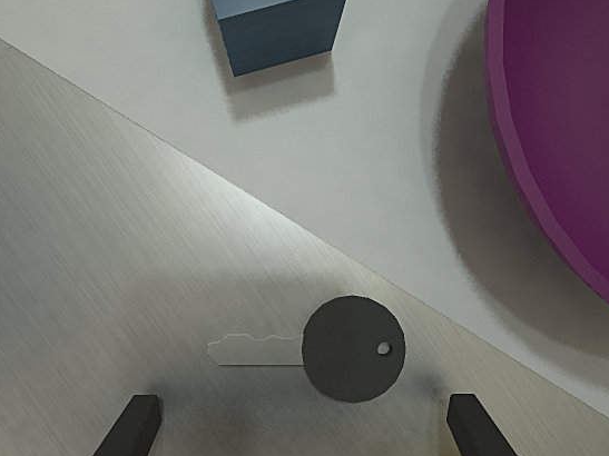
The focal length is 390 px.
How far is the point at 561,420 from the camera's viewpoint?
0.108 metres

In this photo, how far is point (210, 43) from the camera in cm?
10.4

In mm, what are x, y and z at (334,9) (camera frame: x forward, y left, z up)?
(86, -7, 48)

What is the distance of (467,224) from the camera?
107mm

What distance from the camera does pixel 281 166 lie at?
0.104m

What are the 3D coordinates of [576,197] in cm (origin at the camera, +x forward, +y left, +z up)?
(10.4, -7.2, 0.8)

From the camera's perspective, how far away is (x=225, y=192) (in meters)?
0.104

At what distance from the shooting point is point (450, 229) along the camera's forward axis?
107mm

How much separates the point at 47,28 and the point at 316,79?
7.2cm

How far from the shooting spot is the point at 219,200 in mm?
103

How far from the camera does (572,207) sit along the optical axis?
10.2cm

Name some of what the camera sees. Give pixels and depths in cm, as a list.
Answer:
- key [331, 349]: 10.1 cm
- cube [275, 9]: 7.9 cm

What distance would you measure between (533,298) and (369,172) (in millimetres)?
57

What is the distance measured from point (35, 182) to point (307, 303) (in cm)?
7.8

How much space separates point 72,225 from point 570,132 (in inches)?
5.31
